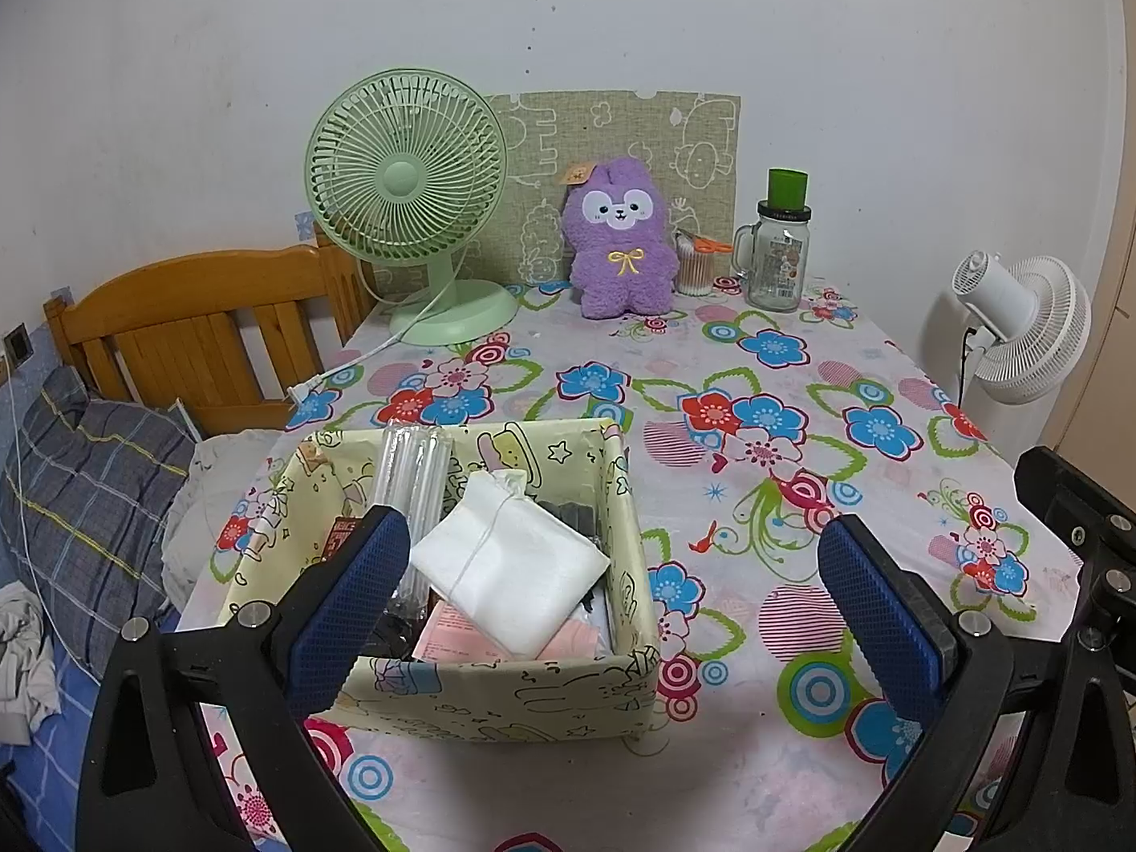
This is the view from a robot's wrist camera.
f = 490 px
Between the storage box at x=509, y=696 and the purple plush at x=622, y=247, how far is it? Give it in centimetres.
About 52.8 cm.
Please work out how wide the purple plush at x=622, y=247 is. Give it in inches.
That'd be about 5.1 in.
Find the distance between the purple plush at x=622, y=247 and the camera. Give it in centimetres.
60.4 cm, roughly.
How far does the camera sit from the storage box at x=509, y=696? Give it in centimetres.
It's 16.0 cm away.
